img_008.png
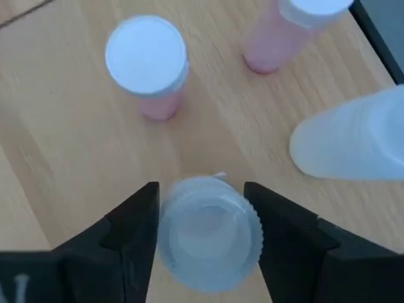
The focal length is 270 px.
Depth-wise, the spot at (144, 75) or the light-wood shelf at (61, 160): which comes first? The spot at (144, 75).
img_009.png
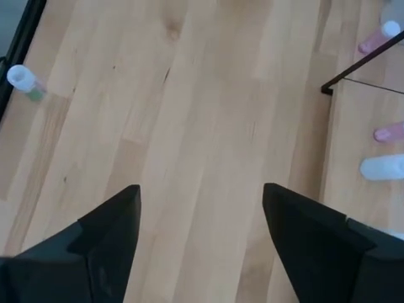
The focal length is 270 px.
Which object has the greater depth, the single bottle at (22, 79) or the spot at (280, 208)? The single bottle at (22, 79).
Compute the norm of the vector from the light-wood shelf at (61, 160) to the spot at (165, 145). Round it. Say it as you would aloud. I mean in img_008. Two inches.
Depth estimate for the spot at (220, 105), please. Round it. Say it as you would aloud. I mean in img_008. Six inches.
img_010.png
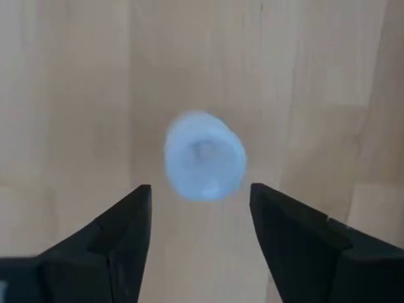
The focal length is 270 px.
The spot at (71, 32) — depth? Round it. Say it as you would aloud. Six inches.
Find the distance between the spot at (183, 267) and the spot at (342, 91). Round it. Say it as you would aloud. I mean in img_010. Six inches.
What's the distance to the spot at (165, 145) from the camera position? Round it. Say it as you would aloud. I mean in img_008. Six inches.
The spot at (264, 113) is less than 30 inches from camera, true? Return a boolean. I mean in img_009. True
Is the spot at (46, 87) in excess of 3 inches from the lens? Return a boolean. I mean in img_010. True
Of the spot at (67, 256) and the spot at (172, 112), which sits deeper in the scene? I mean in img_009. The spot at (172, 112).
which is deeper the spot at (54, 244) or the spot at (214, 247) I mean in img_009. The spot at (214, 247).
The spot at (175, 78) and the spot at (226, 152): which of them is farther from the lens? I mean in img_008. The spot at (226, 152).
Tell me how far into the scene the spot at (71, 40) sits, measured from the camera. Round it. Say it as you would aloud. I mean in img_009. Seventeen inches.
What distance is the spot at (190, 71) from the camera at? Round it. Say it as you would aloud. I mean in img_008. Six inches.
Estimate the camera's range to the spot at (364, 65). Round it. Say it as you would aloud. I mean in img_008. Six inches.
